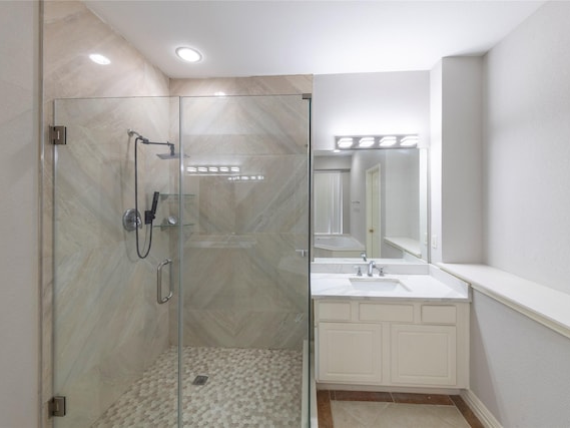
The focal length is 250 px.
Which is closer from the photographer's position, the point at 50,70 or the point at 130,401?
the point at 50,70

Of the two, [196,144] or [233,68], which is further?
[233,68]

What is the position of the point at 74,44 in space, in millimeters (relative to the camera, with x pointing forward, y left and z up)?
(1455, 1184, 957)

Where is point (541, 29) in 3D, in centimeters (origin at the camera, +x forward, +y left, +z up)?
(139, -152, 109)

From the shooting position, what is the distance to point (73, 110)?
144 centimetres

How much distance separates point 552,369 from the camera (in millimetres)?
1049

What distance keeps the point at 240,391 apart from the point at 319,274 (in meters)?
1.02

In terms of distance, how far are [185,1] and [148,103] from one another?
2.23 ft

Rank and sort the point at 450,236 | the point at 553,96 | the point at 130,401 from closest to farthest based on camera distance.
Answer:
the point at 553,96, the point at 130,401, the point at 450,236

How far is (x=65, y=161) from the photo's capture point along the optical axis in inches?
56.8

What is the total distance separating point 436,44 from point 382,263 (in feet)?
5.67

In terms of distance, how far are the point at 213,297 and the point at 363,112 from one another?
1954mm

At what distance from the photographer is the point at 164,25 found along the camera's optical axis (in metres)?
1.65

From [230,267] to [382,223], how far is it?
4.48 ft

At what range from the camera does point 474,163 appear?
6.18 feet

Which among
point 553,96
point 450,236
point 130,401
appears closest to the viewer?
point 553,96

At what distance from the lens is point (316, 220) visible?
2.22 metres

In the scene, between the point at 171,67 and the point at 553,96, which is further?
the point at 171,67

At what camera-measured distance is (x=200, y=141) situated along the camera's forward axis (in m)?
1.73

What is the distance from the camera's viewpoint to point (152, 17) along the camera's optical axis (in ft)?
5.21

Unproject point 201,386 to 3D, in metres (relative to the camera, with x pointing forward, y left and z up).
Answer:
(1.63, 0.53, -1.12)

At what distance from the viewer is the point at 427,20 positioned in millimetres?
1512

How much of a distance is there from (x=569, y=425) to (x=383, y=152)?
188cm
